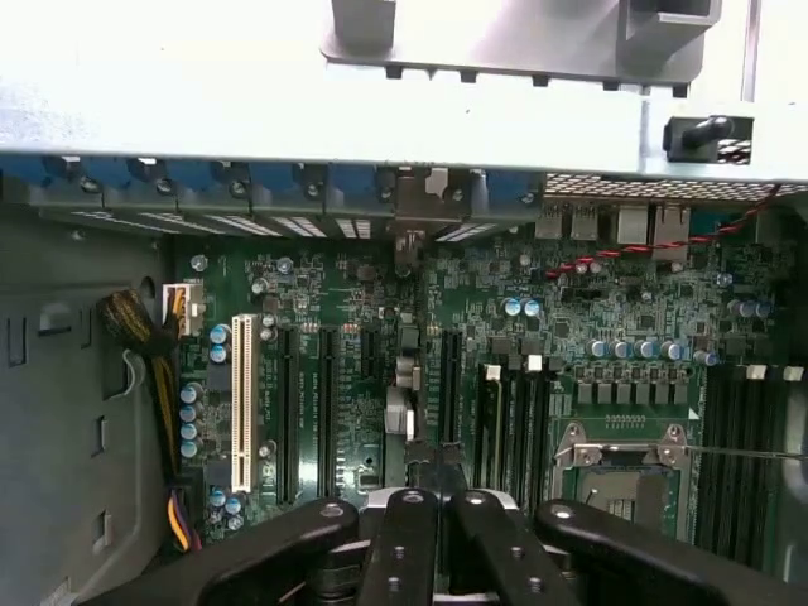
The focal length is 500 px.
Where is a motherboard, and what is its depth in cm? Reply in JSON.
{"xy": [559, 384], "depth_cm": 25.8}
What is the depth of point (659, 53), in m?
0.258
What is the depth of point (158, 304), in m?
0.235
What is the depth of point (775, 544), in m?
0.271
